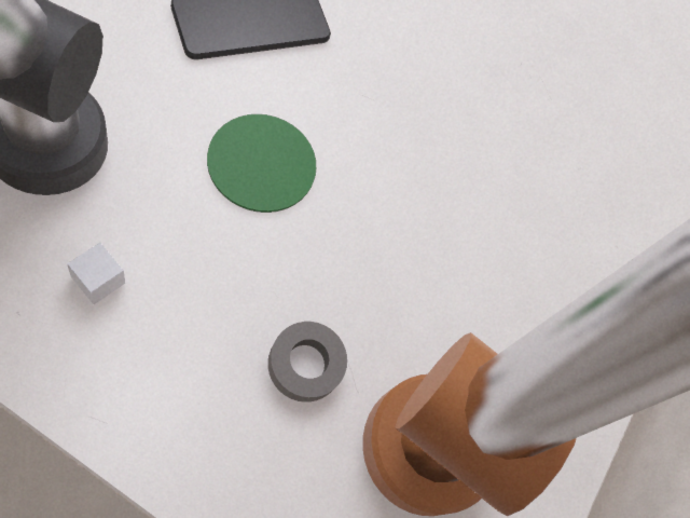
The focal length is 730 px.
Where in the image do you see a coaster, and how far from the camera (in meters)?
[261,163], 0.653 meters

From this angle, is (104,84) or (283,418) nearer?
(283,418)

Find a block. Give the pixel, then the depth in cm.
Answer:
(96,273), 55.4 cm

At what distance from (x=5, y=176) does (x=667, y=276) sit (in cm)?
49.6

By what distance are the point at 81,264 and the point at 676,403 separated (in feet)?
1.838

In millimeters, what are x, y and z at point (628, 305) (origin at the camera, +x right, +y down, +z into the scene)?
(121, 20, 311)

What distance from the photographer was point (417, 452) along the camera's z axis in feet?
1.725

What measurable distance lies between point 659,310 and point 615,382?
51 millimetres

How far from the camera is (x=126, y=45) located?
67.0 cm

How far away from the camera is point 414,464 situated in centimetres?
54.3

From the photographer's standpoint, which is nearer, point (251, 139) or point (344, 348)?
point (344, 348)

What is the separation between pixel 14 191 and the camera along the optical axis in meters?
0.594

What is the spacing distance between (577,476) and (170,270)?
15.12 inches

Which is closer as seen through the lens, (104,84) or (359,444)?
(359,444)

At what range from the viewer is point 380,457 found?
1.798 ft

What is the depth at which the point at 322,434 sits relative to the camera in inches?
22.80

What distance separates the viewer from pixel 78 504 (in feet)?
3.919

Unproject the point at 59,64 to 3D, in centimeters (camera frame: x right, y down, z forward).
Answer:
(-18.4, -12.6, 46.8)

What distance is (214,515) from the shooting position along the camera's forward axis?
21.18 inches
